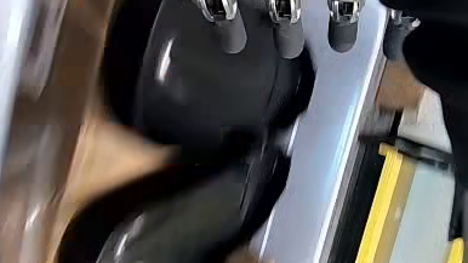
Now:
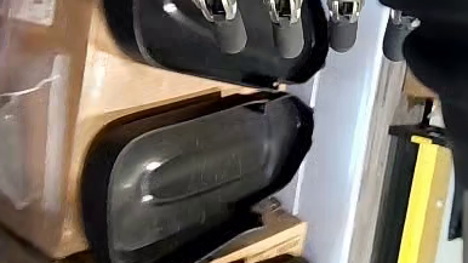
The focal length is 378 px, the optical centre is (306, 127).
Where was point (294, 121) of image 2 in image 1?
[271, 163]
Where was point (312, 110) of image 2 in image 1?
[290, 150]
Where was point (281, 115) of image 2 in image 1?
[260, 159]
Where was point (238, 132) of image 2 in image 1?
[220, 184]
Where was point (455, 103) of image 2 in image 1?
on the gripper
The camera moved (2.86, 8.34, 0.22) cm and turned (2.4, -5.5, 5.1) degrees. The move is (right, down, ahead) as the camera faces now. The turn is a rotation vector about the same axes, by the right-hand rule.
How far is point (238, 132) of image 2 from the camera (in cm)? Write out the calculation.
In image 1: (220, 184)
Lens distortion: small
With the camera's turn undone = (220, 184) rotated by (-2.4, 5.5, -5.1) degrees = (263, 205)
Parallax in y = 205 - 132 = 73 px
Pixels from centre = 205 - 127 = 78 px
Depth = (focal length × move down - pixels from centre × move ahead) / parallax = (378 × 8.34 - 78 × 0.22) / 73 = (3152.52 - 17.16) / 73 = 3135.36 / 73 = 43.0 cm
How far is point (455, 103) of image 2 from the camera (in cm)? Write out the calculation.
In image 1: it moves with the camera, so can't triangulate
Depth by eye ≈ 6.3 cm
